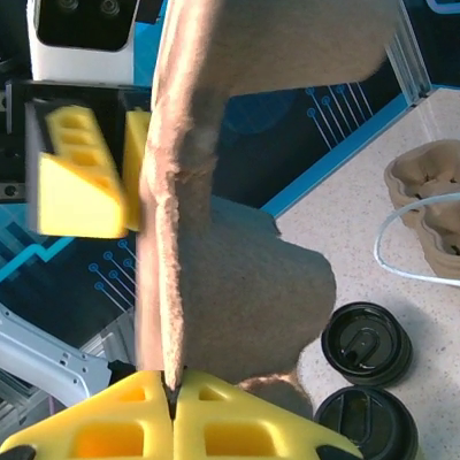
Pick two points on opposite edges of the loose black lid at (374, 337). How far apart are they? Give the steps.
Actual span ~ 8.6 cm
Endpoints: (340, 373), (394, 318)
Span in the image = sqrt((394 - 340)**2 + (373 - 318)**2) = 77 px
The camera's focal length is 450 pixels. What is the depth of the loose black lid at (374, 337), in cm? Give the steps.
Distance from the camera = focal length * actual span / span in the image = 450 * 8.6 / 77 = 50.3 cm
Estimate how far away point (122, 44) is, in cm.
21.1
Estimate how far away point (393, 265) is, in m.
0.63
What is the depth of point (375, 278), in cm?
63.0
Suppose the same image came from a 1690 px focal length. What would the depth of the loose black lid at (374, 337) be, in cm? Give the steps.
Distance from the camera = focal length * actual span / span in the image = 1690 * 8.6 / 77 = 188.8 cm
